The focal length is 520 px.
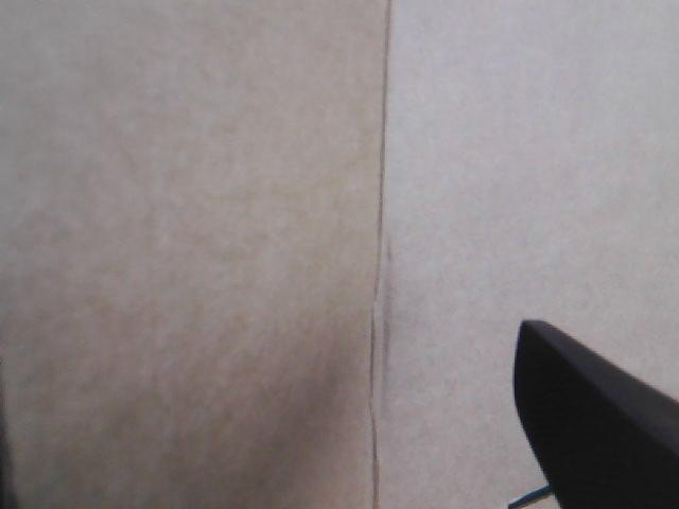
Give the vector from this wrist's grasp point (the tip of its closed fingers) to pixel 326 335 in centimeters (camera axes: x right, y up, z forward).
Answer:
(-0.4, 0.3, 2.1)

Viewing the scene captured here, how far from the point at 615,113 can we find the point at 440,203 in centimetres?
8.3

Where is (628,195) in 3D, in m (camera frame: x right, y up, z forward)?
(0.112, 0.013, 0.203)

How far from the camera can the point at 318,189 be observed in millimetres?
131

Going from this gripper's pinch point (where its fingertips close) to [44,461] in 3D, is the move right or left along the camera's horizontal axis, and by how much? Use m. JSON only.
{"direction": "left", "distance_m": 0.042}

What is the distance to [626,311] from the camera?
0.713 feet

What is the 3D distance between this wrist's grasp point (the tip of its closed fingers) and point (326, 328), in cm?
2.1

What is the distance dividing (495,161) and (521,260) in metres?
0.037

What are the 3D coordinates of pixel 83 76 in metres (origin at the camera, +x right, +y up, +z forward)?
(-0.041, 0.025, 0.087)

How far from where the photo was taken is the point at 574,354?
3.86 inches

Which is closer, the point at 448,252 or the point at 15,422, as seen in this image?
the point at 15,422

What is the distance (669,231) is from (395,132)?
0.148 meters

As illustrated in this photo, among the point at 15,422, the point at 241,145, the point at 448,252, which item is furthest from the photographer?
the point at 448,252

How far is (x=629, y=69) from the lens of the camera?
18.9cm

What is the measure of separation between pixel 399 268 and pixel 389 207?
0.063 ft

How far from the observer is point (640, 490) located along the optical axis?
0.245 ft

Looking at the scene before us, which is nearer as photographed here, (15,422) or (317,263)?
(15,422)

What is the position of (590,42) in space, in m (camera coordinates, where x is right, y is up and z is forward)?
(0.085, 0.062, 0.176)

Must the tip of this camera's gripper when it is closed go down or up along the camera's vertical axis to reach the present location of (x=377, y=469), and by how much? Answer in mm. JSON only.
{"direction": "down", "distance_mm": 44}

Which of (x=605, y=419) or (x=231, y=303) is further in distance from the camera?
(x=231, y=303)

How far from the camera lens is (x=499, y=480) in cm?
19.7

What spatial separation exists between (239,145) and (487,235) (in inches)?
3.64

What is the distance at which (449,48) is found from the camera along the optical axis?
148 millimetres

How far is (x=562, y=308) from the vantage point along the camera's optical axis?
0.196 meters

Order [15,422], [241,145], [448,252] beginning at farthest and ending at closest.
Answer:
[448,252] → [241,145] → [15,422]

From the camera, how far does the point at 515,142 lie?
0.168 metres

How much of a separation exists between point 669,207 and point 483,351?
0.356 ft
